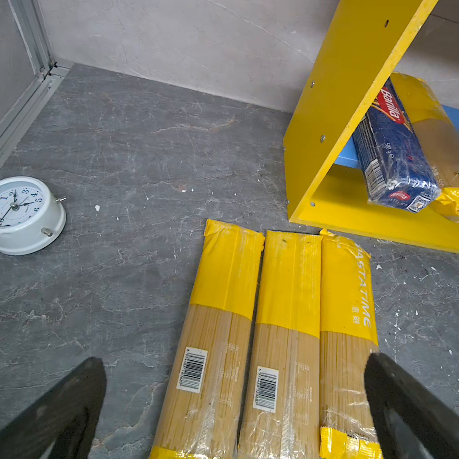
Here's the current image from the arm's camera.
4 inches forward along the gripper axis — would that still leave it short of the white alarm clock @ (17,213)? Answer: yep
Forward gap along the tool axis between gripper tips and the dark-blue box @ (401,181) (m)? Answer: 0.207 metres
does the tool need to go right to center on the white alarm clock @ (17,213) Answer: nope
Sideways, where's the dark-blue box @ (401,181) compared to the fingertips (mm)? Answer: 176 millimetres to the right
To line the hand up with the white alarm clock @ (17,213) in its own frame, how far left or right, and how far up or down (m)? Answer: 0.263 metres to the left, 0.050 metres down
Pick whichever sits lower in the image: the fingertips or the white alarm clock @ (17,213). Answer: the fingertips
